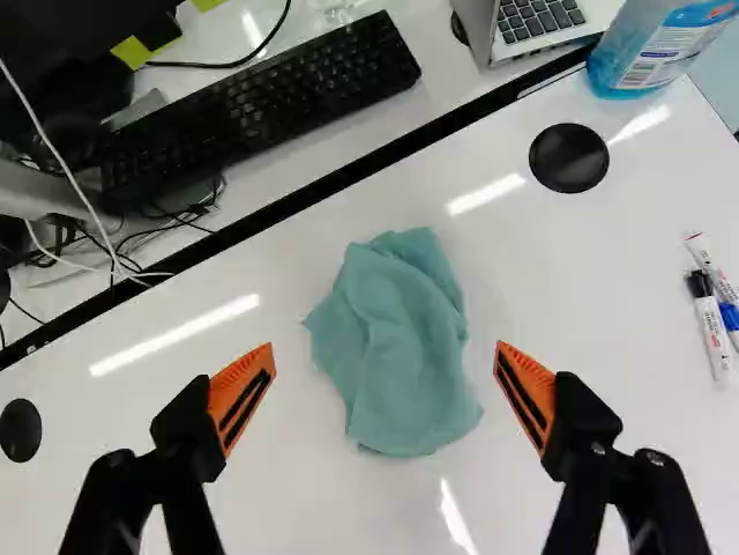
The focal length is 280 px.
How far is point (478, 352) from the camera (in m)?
0.312
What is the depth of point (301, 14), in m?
0.391
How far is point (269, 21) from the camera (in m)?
0.400
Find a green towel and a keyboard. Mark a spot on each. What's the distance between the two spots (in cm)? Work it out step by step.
Green towel: at (388, 330), depth ≈ 27.3 cm
Keyboard: at (360, 64), depth ≈ 35.2 cm
Offset across the image ≈ 33.0 cm
Depth offset = 35.2 − 27.3 = 7.9 cm
Total distance = √(offset across the image² + depth offset²) = √(33.0² + 7.9²) = 33.9 cm
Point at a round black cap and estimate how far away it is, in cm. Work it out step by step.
Pixel: (568, 155)
Opposite edges: (542, 131), (595, 184)
Span in the image = √((595 − 542)² + (184 − 131)²) = 75 px
Physical span ≈ 9.0 cm
Depth = focal length × physical span / span in the image = 280 × 9.0 / 75 = 33.6 cm
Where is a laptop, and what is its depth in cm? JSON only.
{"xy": [506, 29], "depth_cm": 34.0}
